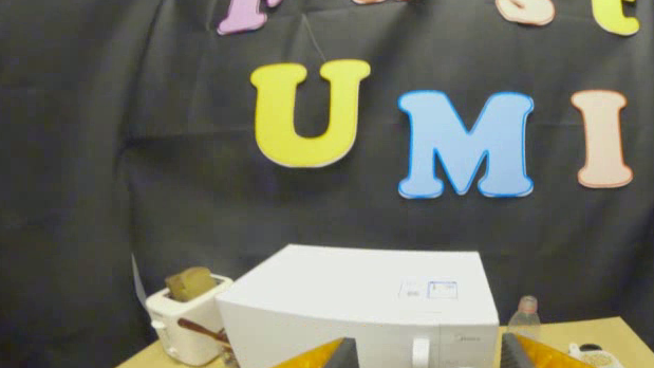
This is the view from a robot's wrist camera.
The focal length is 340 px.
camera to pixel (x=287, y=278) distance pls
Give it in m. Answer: 0.600 meters
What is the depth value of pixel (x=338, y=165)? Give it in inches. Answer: 37.1 inches
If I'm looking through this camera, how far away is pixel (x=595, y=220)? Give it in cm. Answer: 71.2 centimeters
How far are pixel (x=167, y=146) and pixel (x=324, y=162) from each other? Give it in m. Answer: 0.544 meters
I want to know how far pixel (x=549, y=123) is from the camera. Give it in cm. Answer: 75.3 centimeters
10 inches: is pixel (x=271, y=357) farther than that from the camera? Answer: yes
